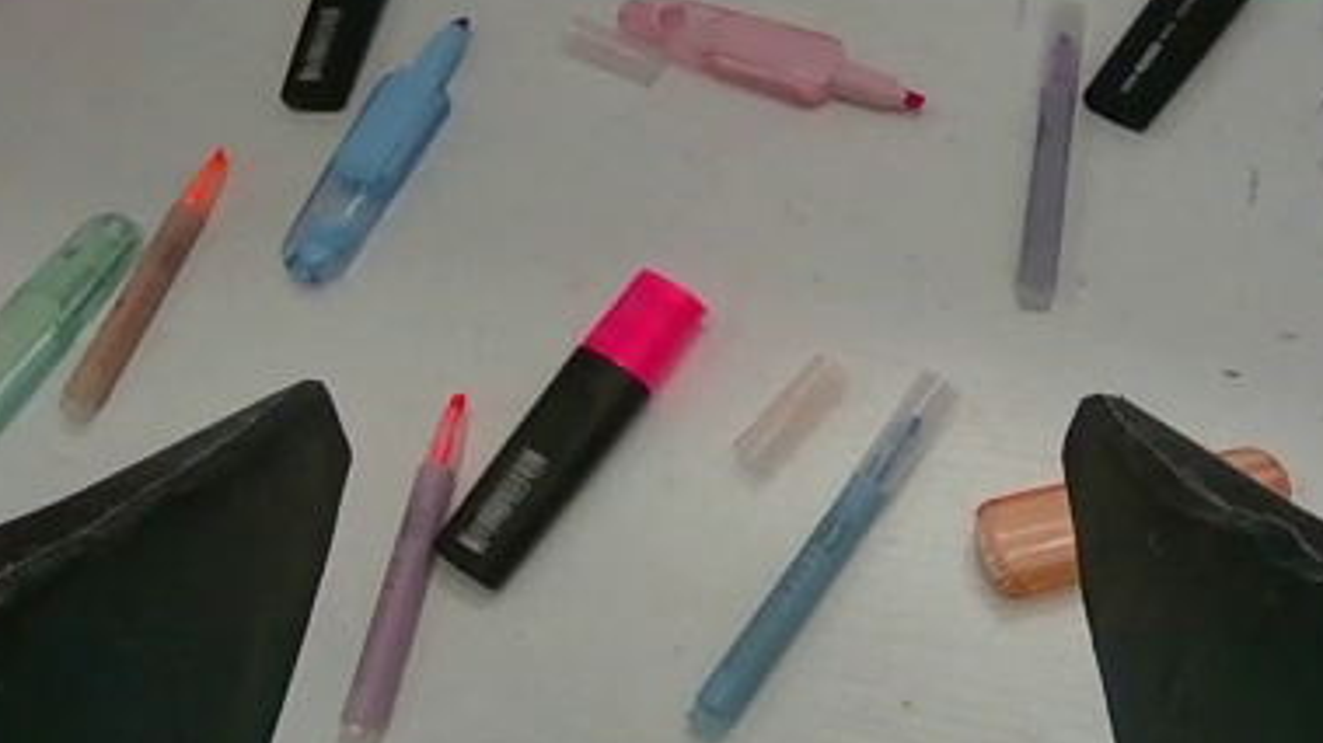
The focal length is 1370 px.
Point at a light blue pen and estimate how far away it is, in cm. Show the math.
Location: (738, 674)
Endpoints: (698, 735), (945, 380)
Size in pixels = sqrt((945 - 698)^2 + (735 - 380)^2) = 432 px
Physical size ≈ 12.3 cm
Distance = focal length * physical size / size in pixels = 1370 * 12.3 / 432 = 39.0 cm
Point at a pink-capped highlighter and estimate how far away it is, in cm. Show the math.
Location: (762, 54)
Endpoints: (618, 14), (924, 102)
Size in pixels = sqrt((924 - 618)^2 + (102 - 14)^2) = 318 px
Physical size ≈ 11.7 cm
Distance = focal length * physical size / size in pixels = 1370 * 11.7 / 318 = 50.4 cm
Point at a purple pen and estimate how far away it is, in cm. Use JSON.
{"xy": [396, 612], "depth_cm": 38.3}
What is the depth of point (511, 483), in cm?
39.1
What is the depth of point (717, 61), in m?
0.477
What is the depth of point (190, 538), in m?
0.111
